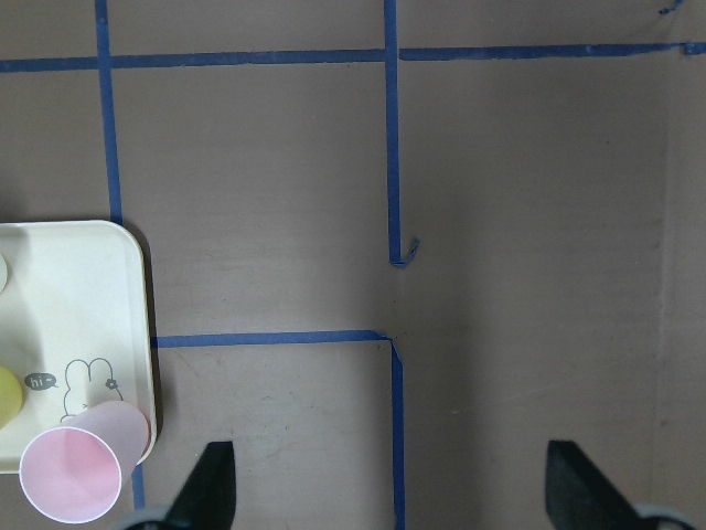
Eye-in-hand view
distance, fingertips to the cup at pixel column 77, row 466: 390 mm
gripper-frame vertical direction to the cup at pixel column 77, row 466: down
